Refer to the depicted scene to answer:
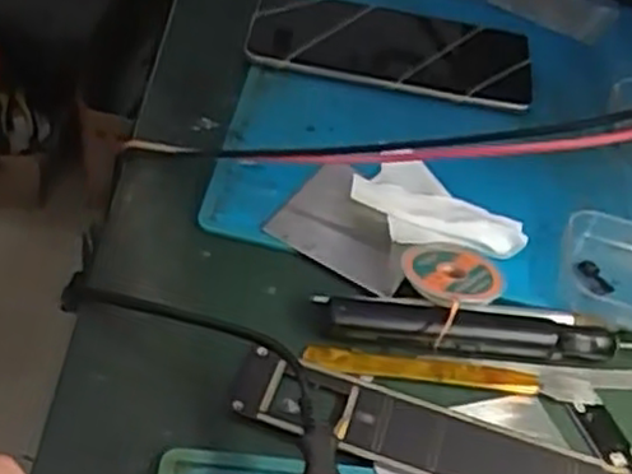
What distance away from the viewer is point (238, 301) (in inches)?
14.60

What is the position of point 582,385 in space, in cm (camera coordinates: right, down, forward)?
(11.0, 6.1, 36.3)

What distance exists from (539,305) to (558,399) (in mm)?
47

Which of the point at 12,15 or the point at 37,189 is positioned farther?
the point at 12,15

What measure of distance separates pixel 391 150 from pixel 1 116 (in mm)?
1081

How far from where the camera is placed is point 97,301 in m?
0.35

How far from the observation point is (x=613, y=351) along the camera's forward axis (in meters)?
0.37

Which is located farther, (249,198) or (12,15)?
(12,15)

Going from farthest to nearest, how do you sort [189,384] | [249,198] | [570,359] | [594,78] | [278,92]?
[594,78], [278,92], [249,198], [570,359], [189,384]

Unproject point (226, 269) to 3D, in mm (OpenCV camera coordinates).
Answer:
(-40, 15, 380)

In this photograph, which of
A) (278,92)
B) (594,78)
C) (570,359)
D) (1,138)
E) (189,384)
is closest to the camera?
(189,384)

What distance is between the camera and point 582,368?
1.204 ft

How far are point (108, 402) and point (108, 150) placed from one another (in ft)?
3.06

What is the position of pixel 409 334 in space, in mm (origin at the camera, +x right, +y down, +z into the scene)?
(38, 40, 357)

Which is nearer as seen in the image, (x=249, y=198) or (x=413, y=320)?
(x=413, y=320)

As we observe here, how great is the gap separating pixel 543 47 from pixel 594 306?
0.20 metres

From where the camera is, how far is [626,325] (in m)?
0.38

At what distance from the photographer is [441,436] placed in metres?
0.34

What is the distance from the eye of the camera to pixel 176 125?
1.417 ft

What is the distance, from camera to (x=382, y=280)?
0.38m

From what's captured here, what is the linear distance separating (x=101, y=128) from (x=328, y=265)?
90.9cm

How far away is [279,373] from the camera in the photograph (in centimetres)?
34.3

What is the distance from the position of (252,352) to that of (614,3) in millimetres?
359
